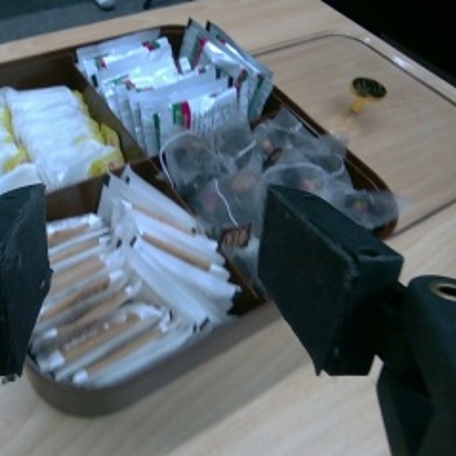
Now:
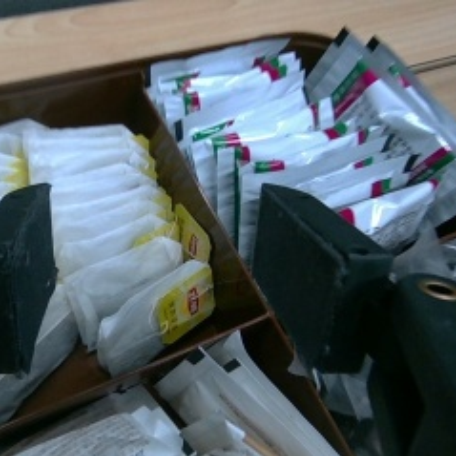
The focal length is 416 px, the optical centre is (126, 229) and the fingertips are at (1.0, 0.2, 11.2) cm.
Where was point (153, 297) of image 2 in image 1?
[87, 166]
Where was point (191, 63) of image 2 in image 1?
[101, 47]
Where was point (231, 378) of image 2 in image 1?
[130, 187]
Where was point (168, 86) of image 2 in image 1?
[89, 62]
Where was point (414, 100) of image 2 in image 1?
[229, 49]
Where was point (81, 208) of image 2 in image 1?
[42, 127]
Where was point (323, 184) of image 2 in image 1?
[177, 94]
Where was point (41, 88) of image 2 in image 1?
[13, 66]
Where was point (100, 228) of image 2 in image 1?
[54, 135]
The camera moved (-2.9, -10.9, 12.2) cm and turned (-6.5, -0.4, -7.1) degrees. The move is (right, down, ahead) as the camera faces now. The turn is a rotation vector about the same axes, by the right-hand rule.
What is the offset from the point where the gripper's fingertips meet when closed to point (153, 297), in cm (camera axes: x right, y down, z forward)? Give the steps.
In image 1: (87, 166)
Lens distortion: small
Without the rotation = (87, 166) rotated by (6.5, 0.4, 7.1) degrees = (100, 113)
Parallax in y = 113 - 297 = -184 px
Pixels from centre = 113 - 229 = -116 px
Depth = (focal length × move down - pixels from centre × move ahead) / parallax = (416 × (-10.9) - (-116) × 12.2) / (-184) = (-4534.4 - (-1415.2)) / (-184) = -3119.2 / (-184) = 17.0 cm
Right of the camera = (x - centre x) × depth / focal length = (153 - 126) × 17.0 / 416 = 1.1 cm
Down from the camera = (y - centre y) × depth / focal length = (297 - 229) × 17.0 / 416 = 2.8 cm
From the fingertips = (right, down, depth) - fingertips = (1.1, 2.8, 17.0) - (1.0, 0.2, 11.2) = (0.1, 2.6, 5.8) cm
Between the fingers? no
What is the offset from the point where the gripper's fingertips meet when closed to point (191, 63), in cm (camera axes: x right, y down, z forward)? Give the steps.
In image 1: (101, 47)
Lens distortion: small
Without the rotation = (101, 47) rotated by (6.5, 0.4, 7.1) degrees = (130, -14)
Parallax in y = -14 - 63 = -77 px
Pixels from centre = -14 - 229 = -243 px
Depth = (focal length × move down - pixels from centre × move ahead) / parallax = (416 × (-10.9) - (-243) × 12.2) / (-77) = (-4534.4 - (-2964.6)) / (-77) = -1569.8 / (-77) = 20.4 cm
Right of the camera = (x - centre x) × depth / focal length = (191 - 126) × 20.4 / 416 = 3.2 cm
Down from the camera = (y - centre y) × depth / focal length = (63 - 229) × 20.4 / 416 = -8.1 cm
From the fingertips = (right, down, depth) - fingertips = (3.2, -8.1, 20.4) - (1.0, 0.2, 11.2) = (2.2, -8.3, 9.2) cm
Between the fingers? no
